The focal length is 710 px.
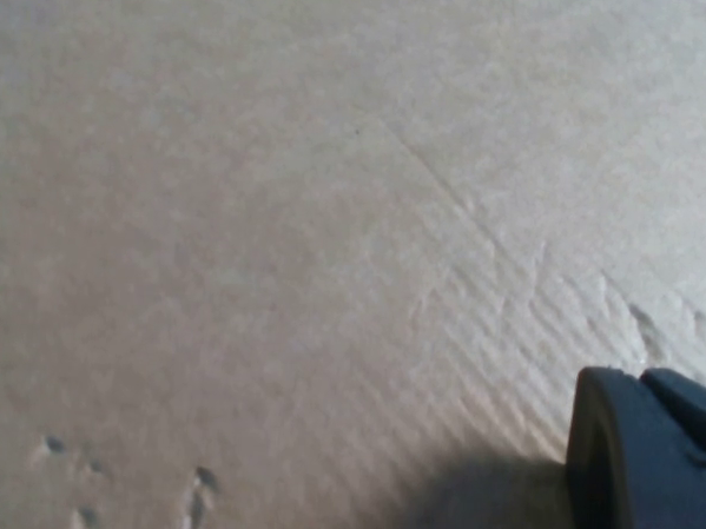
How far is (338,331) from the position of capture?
0.12 m

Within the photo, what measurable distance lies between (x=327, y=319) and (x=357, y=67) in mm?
62

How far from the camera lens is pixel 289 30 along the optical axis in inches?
6.20

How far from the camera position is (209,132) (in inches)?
5.46

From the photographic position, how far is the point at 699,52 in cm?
18.7

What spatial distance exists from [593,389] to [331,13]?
0.337 feet

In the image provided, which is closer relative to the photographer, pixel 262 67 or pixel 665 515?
pixel 665 515

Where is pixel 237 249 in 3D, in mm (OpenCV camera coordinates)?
(-20, -3, 126)

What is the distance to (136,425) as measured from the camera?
107 millimetres

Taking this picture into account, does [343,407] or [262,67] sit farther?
[262,67]

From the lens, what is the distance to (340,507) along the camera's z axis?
107mm

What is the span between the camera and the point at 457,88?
0.522 feet

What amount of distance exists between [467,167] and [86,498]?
3.67 inches

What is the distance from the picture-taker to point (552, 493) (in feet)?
0.38

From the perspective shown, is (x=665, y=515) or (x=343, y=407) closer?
(x=665, y=515)

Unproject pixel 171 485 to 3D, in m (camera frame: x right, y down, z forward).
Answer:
(-0.026, 0.032, 0.104)

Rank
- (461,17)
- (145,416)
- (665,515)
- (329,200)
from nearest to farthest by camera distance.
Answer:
(665,515), (145,416), (329,200), (461,17)

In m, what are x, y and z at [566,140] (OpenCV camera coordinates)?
(0.047, -0.027, 0.158)

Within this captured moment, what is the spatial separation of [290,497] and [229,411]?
16 mm

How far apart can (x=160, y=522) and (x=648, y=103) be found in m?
0.14

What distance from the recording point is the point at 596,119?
6.45 inches

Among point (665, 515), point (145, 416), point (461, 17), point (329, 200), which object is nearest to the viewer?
point (665, 515)
